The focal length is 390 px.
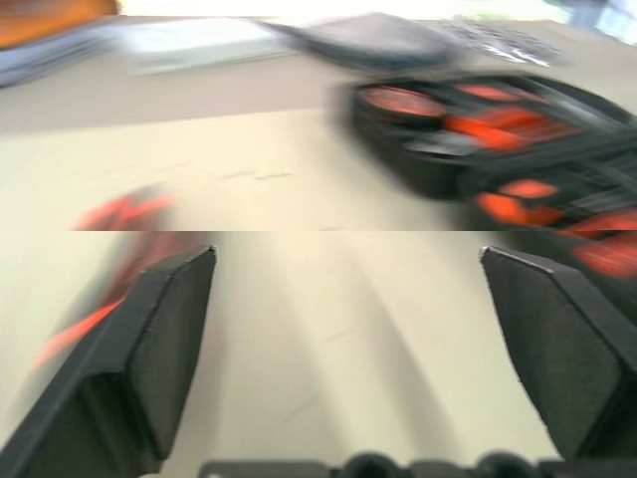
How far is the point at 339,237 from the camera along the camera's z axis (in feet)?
0.659

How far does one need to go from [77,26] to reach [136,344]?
0.443m

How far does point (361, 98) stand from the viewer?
0.284 m

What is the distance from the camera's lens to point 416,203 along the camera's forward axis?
231 mm

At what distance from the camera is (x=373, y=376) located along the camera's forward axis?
0.142 metres

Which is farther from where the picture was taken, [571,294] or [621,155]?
[621,155]

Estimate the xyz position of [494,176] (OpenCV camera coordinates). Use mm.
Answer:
(98, -36, 218)

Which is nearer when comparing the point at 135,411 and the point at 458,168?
the point at 135,411

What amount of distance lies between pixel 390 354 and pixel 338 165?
0.145 m

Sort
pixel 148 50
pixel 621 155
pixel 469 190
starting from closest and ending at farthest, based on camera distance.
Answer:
pixel 469 190, pixel 621 155, pixel 148 50

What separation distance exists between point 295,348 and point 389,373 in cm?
3.6

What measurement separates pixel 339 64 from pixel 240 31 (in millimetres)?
118

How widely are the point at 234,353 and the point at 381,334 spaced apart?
5.8 centimetres

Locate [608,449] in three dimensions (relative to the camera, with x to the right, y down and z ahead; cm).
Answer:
(4.7, 3.4, 6.2)

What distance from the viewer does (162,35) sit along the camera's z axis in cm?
40.5

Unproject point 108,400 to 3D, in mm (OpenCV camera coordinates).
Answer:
(-33, 25, 61)

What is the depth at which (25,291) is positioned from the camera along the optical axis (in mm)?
152

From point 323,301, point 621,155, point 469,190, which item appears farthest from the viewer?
point 621,155

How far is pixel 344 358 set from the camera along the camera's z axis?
14.7cm

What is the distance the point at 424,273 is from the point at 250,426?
104 millimetres

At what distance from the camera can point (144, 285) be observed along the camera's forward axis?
2.89 inches

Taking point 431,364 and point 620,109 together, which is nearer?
point 431,364

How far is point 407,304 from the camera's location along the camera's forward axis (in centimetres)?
17.1
